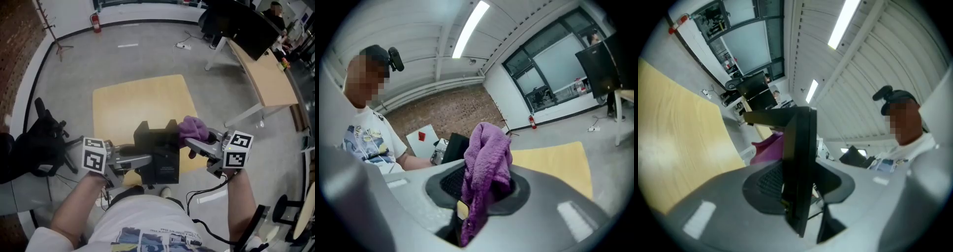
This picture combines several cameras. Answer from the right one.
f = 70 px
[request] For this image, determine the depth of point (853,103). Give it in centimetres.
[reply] 152.1
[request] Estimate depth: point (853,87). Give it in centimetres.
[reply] 129.3
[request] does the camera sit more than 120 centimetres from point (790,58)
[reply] Yes
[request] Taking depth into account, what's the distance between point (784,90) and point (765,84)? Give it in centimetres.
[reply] 302.7
